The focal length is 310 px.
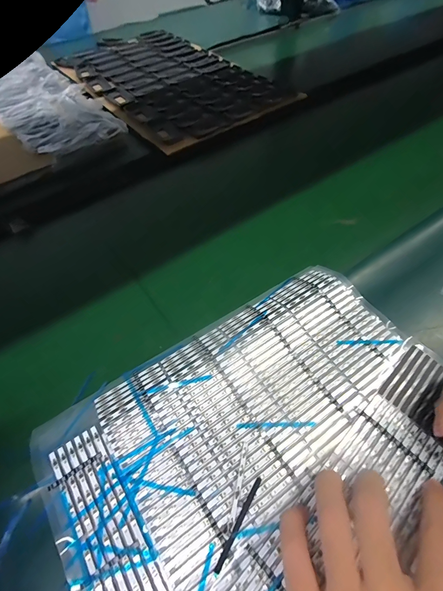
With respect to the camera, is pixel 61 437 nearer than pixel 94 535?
No

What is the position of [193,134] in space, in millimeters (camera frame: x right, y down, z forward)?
(-45, -257, 494)

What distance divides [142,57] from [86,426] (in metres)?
0.768

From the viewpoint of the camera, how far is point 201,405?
0.829ft

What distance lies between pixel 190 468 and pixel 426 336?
0.239 m

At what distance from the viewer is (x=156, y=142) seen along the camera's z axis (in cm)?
48.8

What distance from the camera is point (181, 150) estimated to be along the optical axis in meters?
0.486

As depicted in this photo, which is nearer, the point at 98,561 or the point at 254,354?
the point at 98,561

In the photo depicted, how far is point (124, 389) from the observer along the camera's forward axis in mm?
265

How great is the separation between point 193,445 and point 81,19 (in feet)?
5.200

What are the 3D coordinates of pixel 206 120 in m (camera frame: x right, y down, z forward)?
(-0.026, -0.290, 0.516)

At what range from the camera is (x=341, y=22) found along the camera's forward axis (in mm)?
837

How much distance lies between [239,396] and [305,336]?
8.2cm

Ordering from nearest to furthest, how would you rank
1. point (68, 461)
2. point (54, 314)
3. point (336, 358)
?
1. point (68, 461)
2. point (336, 358)
3. point (54, 314)

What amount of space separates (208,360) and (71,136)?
0.432 meters

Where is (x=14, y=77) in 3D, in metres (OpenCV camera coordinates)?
(-0.399, -0.420, 0.598)

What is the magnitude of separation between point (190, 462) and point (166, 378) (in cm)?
6.6

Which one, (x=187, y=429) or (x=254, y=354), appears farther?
(x=254, y=354)

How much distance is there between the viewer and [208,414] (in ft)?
0.820

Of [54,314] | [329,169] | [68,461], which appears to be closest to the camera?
[68,461]

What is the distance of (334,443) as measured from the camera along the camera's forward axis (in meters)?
0.238

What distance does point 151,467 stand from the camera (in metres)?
0.231

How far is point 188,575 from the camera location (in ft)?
0.654
